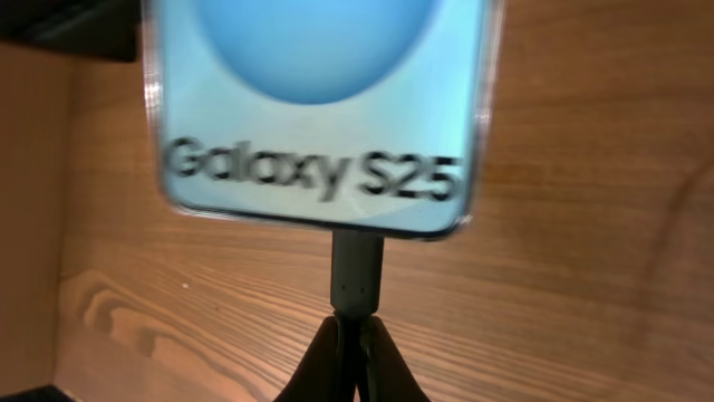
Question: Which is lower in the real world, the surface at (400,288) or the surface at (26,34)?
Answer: the surface at (400,288)

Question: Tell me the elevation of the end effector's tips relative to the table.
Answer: around 20.9 cm

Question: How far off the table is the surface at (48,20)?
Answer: around 25.5 cm

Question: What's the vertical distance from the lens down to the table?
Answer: around 29.0 cm

